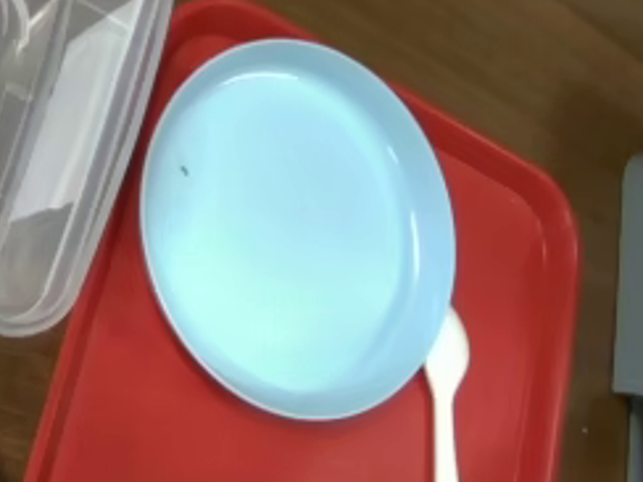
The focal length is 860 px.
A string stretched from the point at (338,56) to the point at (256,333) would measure 150 millimetres.
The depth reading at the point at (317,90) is 453 millimetres.
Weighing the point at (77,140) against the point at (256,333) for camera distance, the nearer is the point at (77,140).
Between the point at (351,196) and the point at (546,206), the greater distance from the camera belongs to the point at (546,206).
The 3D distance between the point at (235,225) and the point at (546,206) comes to 220 millimetres.
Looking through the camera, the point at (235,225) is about 409 millimetres away.
